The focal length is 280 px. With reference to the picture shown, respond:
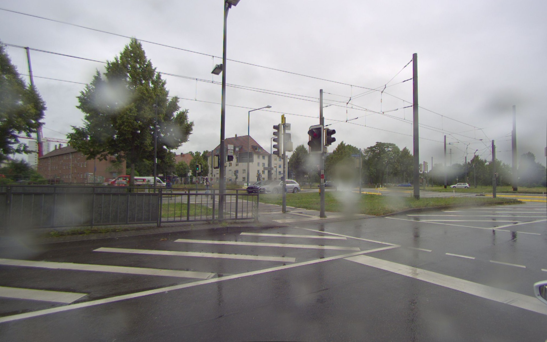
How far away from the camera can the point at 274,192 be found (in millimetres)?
22958

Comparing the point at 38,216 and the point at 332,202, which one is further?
the point at 332,202

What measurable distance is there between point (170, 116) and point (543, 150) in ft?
117

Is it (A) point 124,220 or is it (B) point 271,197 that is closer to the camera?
(A) point 124,220

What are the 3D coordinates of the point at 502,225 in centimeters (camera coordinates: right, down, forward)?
(667, 147, 824)

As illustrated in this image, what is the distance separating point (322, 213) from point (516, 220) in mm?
6198

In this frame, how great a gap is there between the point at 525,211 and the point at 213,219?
12.4 m

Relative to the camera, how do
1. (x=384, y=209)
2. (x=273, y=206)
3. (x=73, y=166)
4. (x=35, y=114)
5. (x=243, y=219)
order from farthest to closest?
(x=73, y=166), (x=35, y=114), (x=273, y=206), (x=384, y=209), (x=243, y=219)

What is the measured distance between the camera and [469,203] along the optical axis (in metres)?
13.7

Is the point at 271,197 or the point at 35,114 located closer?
the point at 271,197

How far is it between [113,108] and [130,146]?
3.65 m

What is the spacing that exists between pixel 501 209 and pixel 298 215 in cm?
899

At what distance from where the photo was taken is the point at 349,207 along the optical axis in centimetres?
1206

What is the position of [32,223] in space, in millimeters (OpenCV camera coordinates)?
(-5029, 1003, 5802)

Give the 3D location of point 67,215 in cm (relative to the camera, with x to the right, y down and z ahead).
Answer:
(-454, 89, 612)

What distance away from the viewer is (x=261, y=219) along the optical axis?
8731mm

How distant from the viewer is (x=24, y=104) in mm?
22567

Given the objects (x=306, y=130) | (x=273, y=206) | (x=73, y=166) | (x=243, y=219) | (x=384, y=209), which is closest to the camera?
(x=243, y=219)

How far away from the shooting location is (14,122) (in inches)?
920

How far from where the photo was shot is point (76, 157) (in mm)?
77404

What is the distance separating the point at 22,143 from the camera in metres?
24.3

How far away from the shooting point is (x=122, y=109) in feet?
79.4

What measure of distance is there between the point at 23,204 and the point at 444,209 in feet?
45.6
